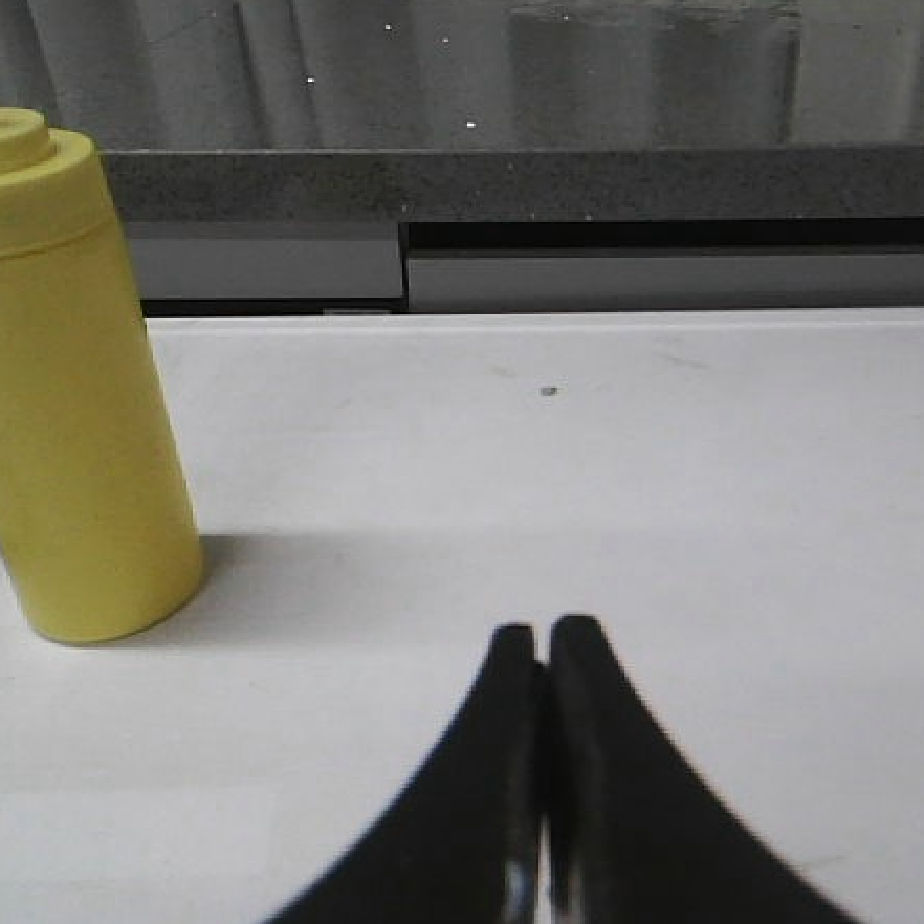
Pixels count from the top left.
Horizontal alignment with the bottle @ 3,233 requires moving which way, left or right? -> left
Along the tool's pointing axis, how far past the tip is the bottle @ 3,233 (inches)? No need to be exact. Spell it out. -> seven inches
